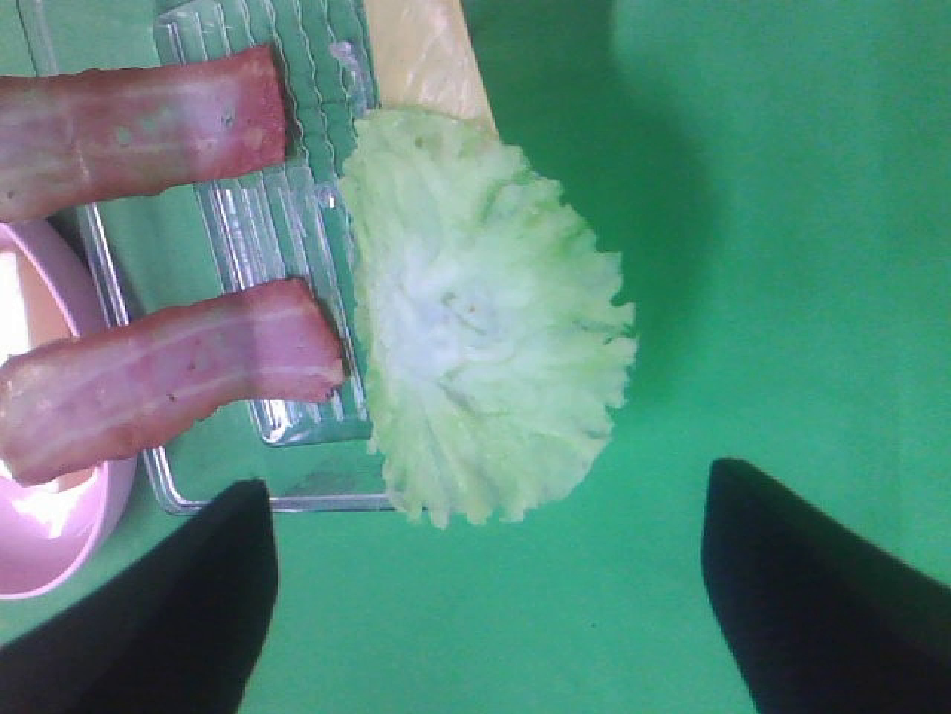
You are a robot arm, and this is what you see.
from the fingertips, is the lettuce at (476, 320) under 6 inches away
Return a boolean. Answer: true
